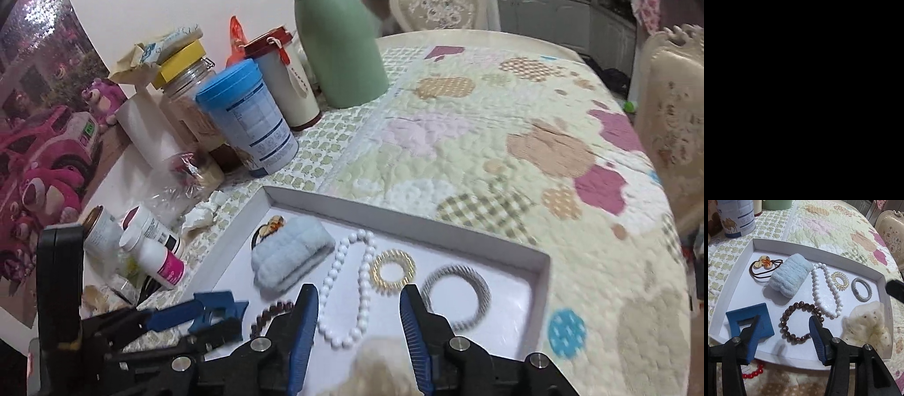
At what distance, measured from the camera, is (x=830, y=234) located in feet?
1.040

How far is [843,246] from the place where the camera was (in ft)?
1.004

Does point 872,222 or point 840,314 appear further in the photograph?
point 872,222

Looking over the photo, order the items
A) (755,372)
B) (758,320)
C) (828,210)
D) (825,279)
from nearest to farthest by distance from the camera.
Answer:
(758,320) → (755,372) → (825,279) → (828,210)

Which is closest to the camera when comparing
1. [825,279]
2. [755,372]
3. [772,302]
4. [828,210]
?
[755,372]

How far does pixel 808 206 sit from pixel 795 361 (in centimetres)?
55.7

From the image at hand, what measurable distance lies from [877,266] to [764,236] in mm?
358

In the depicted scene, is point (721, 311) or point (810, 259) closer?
point (721, 311)

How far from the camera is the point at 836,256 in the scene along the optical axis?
0.772ft

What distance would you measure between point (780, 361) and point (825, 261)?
0.218 m

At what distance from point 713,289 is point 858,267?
0.325m

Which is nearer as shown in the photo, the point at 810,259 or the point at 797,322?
the point at 797,322

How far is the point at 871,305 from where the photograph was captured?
0.605 feet

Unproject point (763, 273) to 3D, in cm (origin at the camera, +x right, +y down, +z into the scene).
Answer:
(-8.0, -4.8, 20.7)

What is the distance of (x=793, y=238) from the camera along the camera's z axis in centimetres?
27.2

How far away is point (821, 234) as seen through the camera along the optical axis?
1.009ft

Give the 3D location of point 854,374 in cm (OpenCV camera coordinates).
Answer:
(10.0, 14.6, 17.2)

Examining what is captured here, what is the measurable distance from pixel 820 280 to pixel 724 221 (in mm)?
279

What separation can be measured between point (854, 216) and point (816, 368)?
0.670 m

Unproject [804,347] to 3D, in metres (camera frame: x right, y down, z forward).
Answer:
(-0.001, 0.080, 0.174)

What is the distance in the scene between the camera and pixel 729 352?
57 mm

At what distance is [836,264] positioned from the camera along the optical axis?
0.826ft

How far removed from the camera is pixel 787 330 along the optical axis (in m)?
0.173
